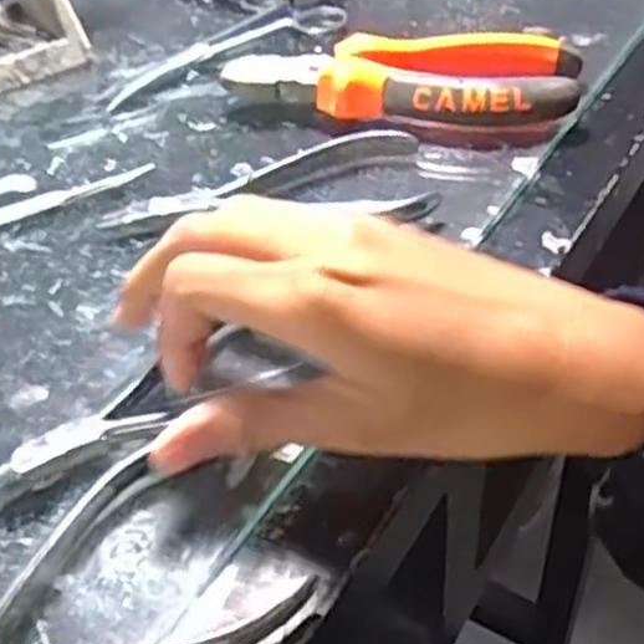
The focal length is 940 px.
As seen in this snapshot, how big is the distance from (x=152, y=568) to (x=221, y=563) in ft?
0.063

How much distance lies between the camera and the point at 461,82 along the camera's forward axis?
0.388 meters

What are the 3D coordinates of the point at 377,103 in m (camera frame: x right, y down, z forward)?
(0.024, -0.093, 0.399)

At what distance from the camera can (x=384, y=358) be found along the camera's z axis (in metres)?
0.243

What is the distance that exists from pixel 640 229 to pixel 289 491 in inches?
13.60

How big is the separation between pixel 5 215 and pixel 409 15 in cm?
23.5

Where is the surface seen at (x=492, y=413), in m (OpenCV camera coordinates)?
(0.045, 0.024, 0.248)

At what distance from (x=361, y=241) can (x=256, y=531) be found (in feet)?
0.288

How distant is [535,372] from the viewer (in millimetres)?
244

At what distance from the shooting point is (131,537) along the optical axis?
0.890 feet

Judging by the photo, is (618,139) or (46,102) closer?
(618,139)

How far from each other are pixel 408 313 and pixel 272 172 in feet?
0.506

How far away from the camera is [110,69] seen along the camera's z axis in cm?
46.0

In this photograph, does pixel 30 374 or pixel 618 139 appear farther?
pixel 618 139

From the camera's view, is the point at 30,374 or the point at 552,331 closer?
the point at 552,331

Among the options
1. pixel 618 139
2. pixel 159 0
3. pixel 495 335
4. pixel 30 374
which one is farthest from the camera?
pixel 159 0

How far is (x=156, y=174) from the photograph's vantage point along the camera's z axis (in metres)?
0.394

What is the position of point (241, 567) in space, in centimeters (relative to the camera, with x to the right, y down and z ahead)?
(-2.2, 6.8, 26.2)

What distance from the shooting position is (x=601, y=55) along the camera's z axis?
0.440 metres

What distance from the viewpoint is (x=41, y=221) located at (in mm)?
375

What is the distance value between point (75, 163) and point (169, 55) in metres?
0.096

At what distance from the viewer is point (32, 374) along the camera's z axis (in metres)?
0.318

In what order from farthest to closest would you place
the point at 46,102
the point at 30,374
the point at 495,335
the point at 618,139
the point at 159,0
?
the point at 159,0, the point at 46,102, the point at 618,139, the point at 30,374, the point at 495,335
